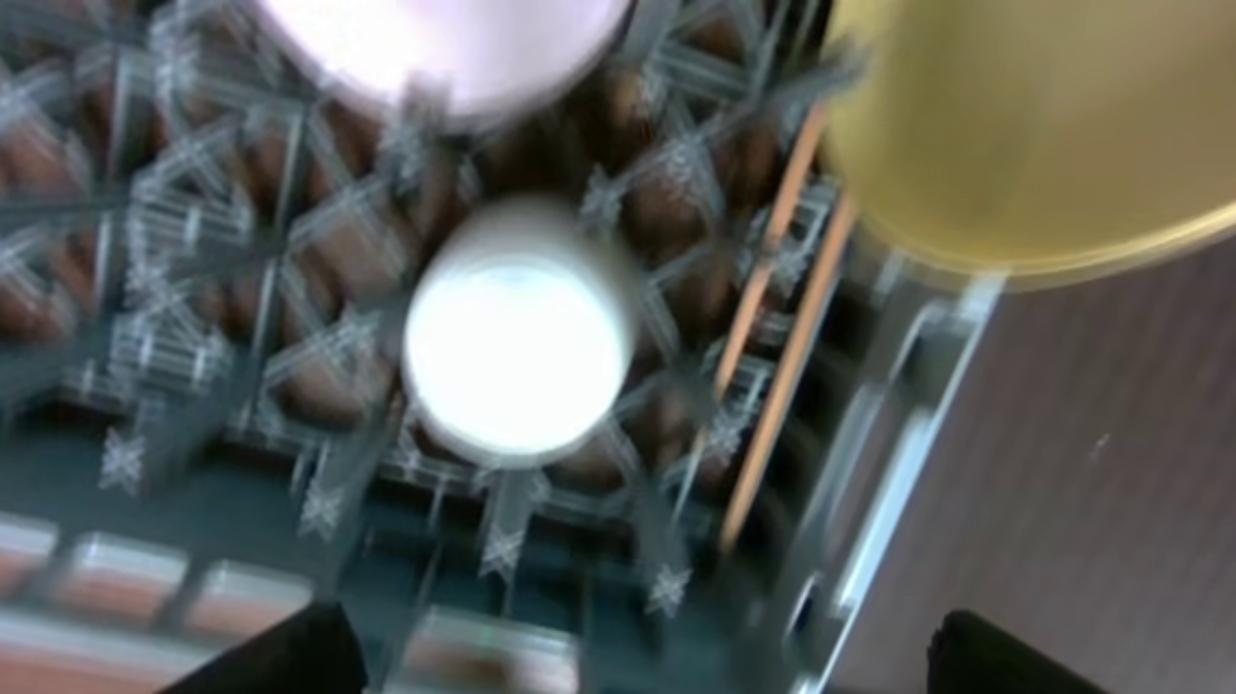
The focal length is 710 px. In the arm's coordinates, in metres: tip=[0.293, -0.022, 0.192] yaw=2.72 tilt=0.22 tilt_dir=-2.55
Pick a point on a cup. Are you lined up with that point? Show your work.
Cup: pixel (514, 357)
Going straight down, the gripper lands at: (599, 424)
Error right in the image ≈ -0.022 m
Error up in the image ≈ 0.019 m
Image right, in the arm's axes = (cos(yaw), sin(yaw)) = (cos(2.72), sin(2.72)) = (-0.912, 0.409)
Image up, in the arm's axes = (-sin(yaw), cos(yaw)) = (-0.409, -0.912)
Move = error right × image right + error up × image up = -0.022 × (-0.912, 0.409) + 0.019 × (-0.409, -0.912) = (0.012, -0.026) m
Goal = tip + move = (0.293, -0.022) + (0.012, -0.026) = (0.305, -0.048) m
Length of the move = √(0.012² + (-0.026)²) = 0.029 m
Lined up (within 0.02 m)? 0.029 ≥ 0.02, so no
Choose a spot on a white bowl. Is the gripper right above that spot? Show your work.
White bowl: pixel (434, 44)
Going straight down, the gripper lands at: (599, 424)
Error right in the image ≈ -0.041 m
Error up in the image ≈ 0.096 m
Image right, in the arm's axes = (cos(yaw), sin(yaw)) = (cos(2.72), sin(2.72)) = (-0.912, 0.409)
Image up, in the arm's axes = (-sin(yaw), cos(yaw)) = (-0.409, -0.912)
Move = error right × image right + error up × image up = -0.041 × (-0.912, 0.409) + 0.096 × (-0.409, -0.912) = (-0.002, -0.104) m
Goal = tip + move = (0.293, -0.022) + (-0.002, -0.104) = (0.291, -0.126) m
Length of the move = √((-0.002)² + (-0.104)²) = 0.104 m
Lined up (within 0.02 m)? 0.104 ≥ 0.02, so no
